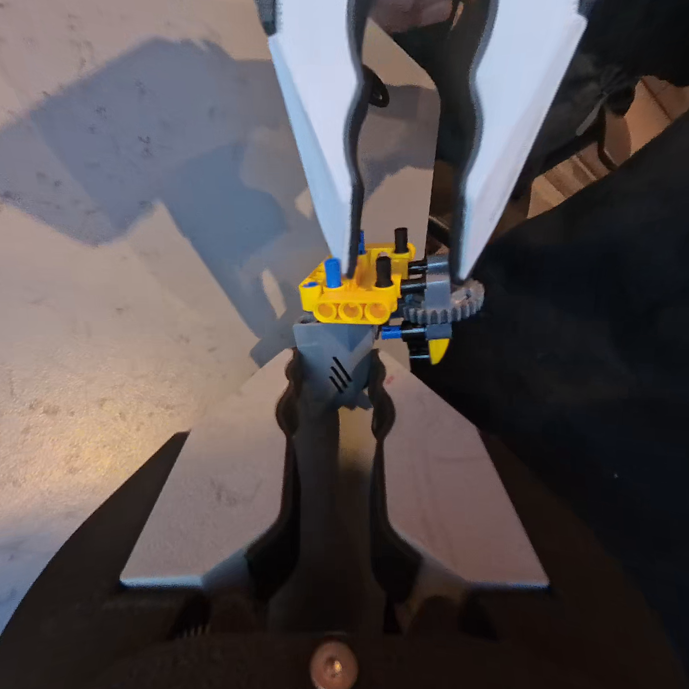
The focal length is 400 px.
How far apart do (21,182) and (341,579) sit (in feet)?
0.590

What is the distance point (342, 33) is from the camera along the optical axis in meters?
0.110

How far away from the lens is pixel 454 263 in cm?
12.4

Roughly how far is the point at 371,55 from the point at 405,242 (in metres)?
0.229

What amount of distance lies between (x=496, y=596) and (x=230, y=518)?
0.153ft

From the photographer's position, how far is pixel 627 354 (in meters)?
0.139

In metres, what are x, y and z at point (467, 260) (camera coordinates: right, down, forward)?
(0.037, -0.024, 0.123)

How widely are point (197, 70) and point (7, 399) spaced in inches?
6.90

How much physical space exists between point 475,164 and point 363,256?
4.5 cm

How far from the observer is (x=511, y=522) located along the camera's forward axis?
7.0 centimetres

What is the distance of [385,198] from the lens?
255 mm

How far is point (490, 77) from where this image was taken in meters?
0.107

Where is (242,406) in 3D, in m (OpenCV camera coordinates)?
(-0.026, 0.017, 0.100)

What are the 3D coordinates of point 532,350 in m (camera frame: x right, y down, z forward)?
(0.079, 0.005, 0.170)

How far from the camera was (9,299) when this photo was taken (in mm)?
123

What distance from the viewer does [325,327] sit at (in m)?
0.127

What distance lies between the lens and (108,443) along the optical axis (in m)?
0.121

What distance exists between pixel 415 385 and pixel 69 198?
13.7 cm
